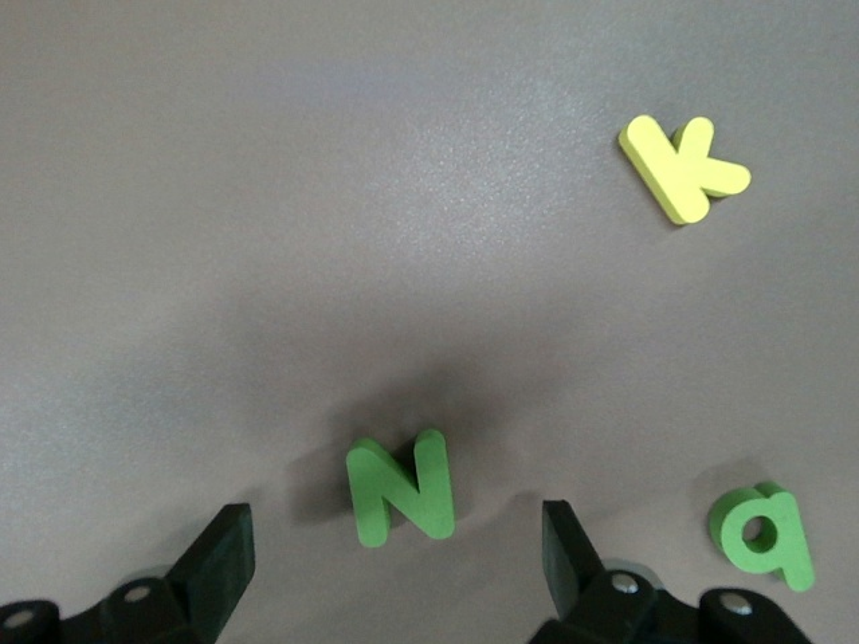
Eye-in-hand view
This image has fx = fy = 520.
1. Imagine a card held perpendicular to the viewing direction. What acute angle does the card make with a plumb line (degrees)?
84
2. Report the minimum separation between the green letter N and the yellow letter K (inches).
4
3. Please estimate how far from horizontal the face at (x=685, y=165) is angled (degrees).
1
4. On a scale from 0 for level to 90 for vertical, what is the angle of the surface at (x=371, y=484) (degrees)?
3
